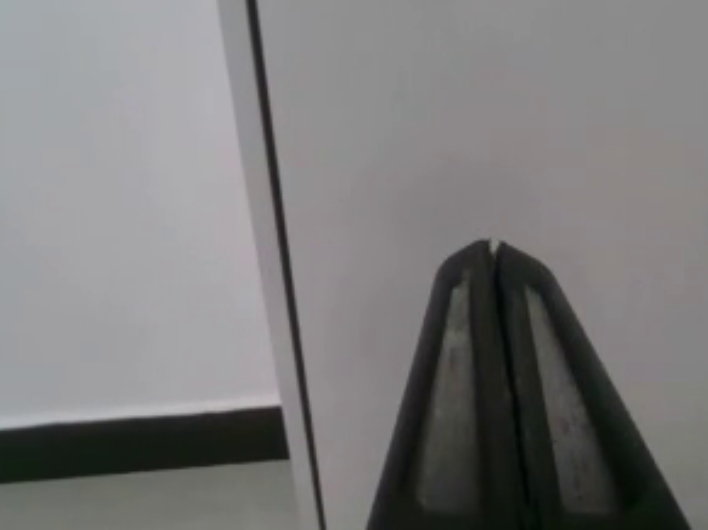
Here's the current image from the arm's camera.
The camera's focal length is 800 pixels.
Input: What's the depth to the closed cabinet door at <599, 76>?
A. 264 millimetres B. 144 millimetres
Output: A
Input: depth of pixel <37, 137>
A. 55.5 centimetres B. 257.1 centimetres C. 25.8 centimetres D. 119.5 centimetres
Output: A
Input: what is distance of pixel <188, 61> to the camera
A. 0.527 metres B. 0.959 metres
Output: A
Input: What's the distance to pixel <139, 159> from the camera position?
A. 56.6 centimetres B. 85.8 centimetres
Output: A
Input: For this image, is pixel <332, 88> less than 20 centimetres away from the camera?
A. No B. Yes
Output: A
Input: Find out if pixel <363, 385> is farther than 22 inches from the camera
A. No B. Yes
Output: A
